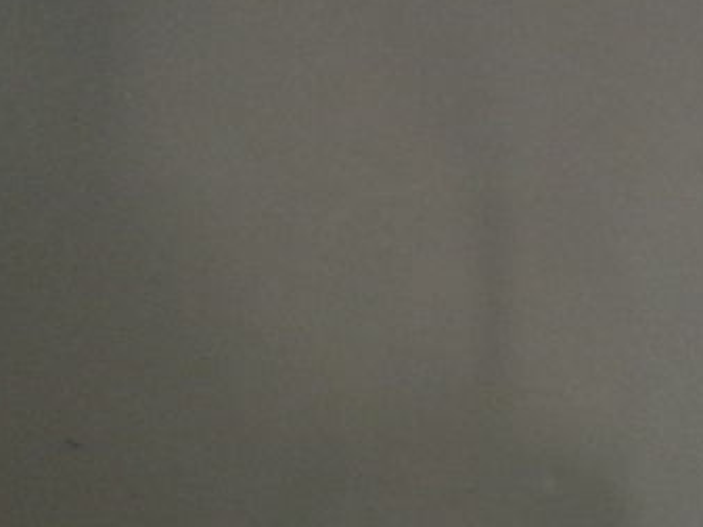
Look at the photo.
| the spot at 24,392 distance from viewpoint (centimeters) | 20.4 |
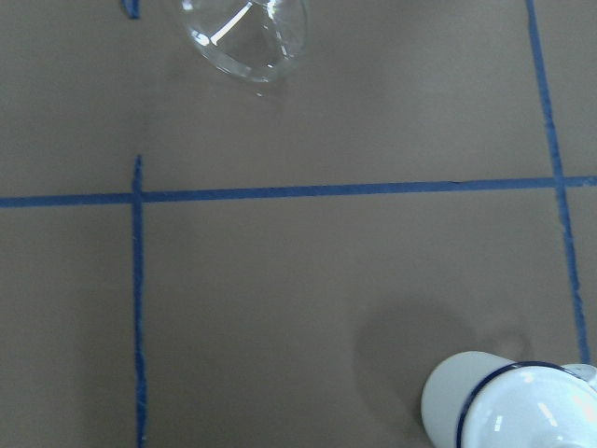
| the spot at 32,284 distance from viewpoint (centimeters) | 38.8 |
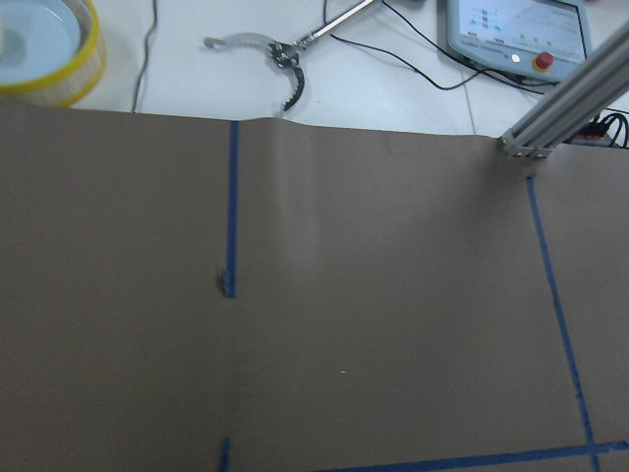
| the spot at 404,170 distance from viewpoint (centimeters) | 57.7 |
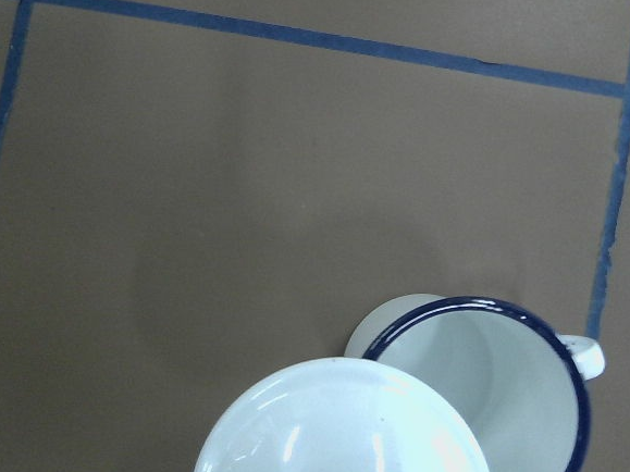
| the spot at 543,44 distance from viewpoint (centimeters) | 32.8 |
